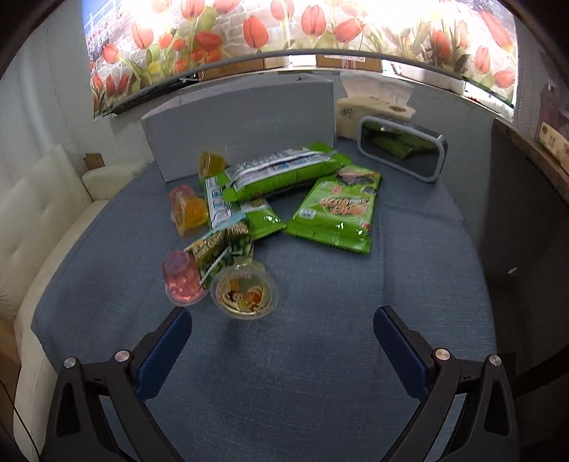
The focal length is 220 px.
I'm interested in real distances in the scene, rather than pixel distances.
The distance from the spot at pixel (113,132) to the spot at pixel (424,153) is 113.8 centimeters.
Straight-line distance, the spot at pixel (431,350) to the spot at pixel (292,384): 9.2 centimeters.
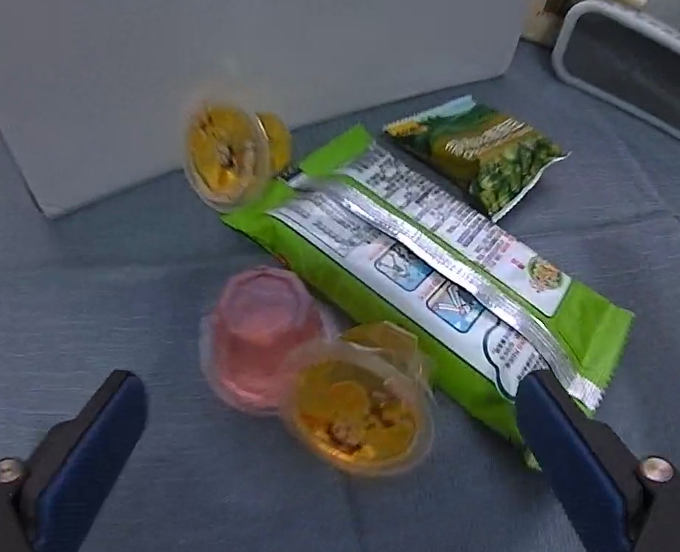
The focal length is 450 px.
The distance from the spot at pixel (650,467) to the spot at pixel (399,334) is 8.0 centimeters.
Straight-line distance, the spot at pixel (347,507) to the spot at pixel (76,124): 16.2 centimeters.
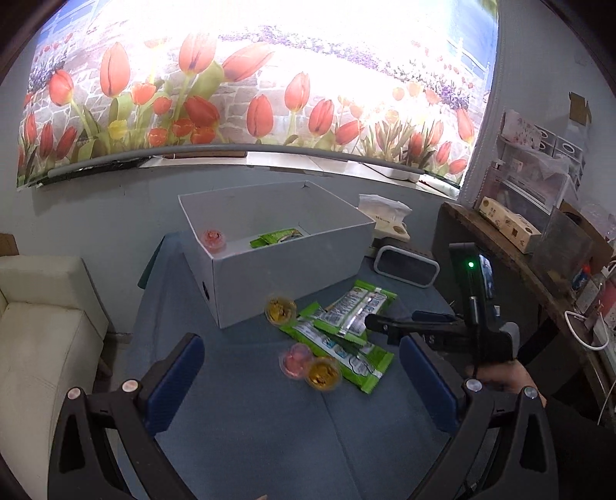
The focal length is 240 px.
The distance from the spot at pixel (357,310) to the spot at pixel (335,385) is 11.4 centimeters.
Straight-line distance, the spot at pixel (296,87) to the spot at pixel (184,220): 37.9 centimeters.
